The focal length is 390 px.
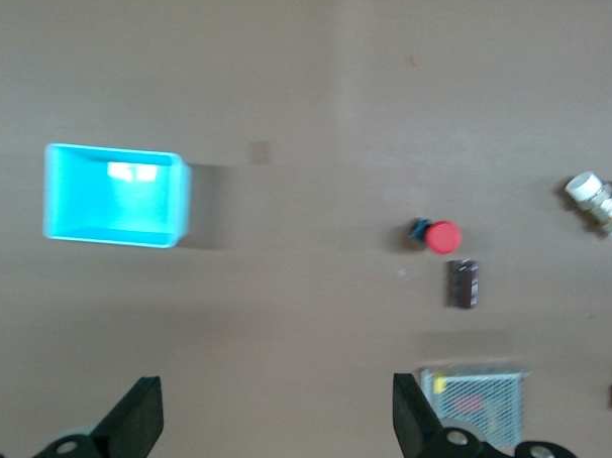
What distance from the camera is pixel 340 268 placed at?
51.6cm

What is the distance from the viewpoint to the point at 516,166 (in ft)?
1.668

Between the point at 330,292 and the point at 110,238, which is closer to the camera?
the point at 110,238

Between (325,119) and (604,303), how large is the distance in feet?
1.464

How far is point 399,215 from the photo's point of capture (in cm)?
51.2

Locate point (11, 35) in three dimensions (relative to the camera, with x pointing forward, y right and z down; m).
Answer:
(0.490, -0.368, -0.242)

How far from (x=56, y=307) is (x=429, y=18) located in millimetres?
613

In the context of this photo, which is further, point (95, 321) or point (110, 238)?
point (95, 321)

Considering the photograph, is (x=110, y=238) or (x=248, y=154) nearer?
(x=110, y=238)

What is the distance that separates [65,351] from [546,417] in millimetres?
662

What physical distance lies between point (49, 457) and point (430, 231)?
0.404 m

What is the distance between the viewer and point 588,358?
526mm

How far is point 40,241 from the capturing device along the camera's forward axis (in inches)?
20.00

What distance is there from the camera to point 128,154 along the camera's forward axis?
451 mm

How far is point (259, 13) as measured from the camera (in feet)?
1.613

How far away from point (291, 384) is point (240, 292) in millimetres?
144

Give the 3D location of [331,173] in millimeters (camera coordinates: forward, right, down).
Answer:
(507, 33, -72)

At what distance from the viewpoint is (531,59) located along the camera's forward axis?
1.637 feet

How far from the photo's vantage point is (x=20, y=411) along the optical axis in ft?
1.708

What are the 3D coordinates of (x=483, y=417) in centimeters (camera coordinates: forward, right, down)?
(49.0, 22.5, 23.9)

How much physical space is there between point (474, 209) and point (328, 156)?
0.202 m
